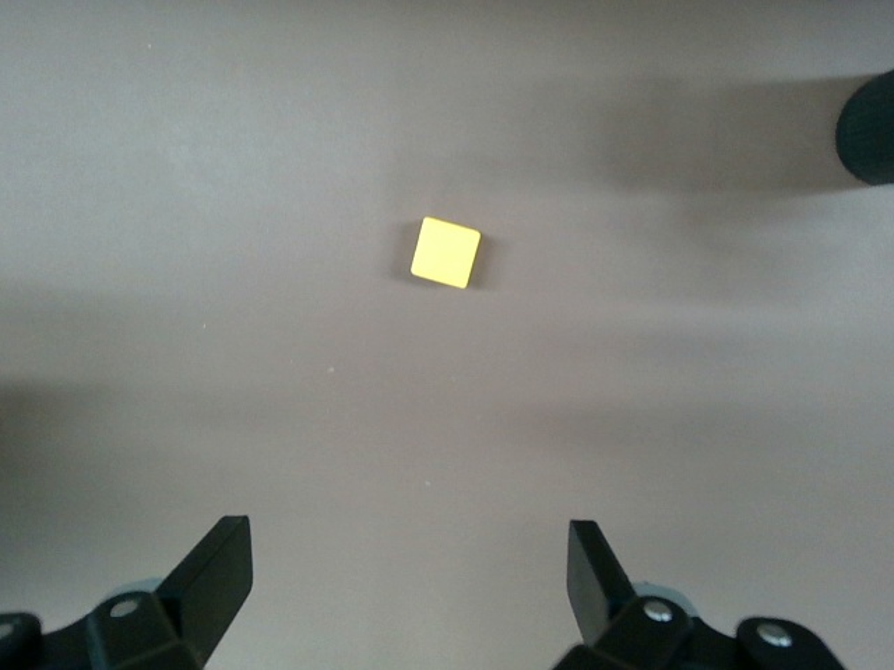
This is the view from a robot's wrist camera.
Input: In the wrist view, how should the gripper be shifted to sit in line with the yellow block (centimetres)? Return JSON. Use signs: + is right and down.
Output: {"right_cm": 1.2, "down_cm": -10.3}
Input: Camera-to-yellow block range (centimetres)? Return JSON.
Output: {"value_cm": 45.9}
